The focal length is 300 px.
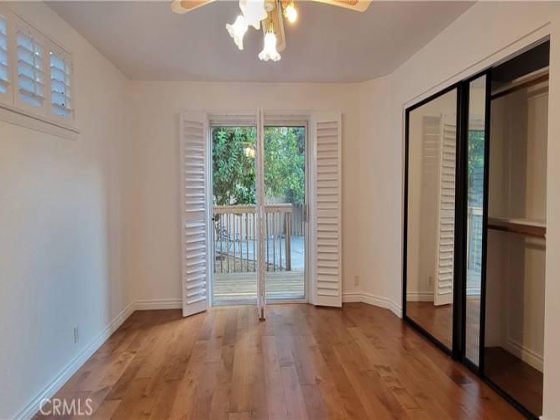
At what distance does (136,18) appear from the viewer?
208 cm

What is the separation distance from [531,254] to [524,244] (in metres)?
0.08

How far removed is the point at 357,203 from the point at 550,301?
2083 mm

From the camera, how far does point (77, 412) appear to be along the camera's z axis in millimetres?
1760

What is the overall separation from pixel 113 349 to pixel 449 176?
3110 millimetres

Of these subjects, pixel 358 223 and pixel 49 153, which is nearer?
pixel 49 153

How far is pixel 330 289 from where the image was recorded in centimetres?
349

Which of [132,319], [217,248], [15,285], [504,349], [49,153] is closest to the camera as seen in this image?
[15,285]

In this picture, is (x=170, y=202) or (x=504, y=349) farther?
(x=170, y=202)

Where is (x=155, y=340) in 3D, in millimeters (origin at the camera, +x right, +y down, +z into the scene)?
(-1111, 1164, 2662)

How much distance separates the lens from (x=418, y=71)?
9.16 ft

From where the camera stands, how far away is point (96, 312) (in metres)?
2.51

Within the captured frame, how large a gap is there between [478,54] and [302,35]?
1219 millimetres

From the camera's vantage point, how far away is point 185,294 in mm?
3204

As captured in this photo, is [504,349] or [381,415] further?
[504,349]

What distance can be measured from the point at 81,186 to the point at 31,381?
4.36 ft

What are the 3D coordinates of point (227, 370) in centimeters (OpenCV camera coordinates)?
(-39, 118, 222)

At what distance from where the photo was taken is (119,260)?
2.97m

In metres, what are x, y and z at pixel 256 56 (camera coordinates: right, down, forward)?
(-0.21, -1.37, 2.72)

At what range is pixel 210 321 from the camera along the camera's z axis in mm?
3102

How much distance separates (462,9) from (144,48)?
7.92ft

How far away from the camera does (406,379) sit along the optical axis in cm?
215

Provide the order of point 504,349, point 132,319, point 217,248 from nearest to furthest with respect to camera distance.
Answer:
point 504,349 → point 132,319 → point 217,248
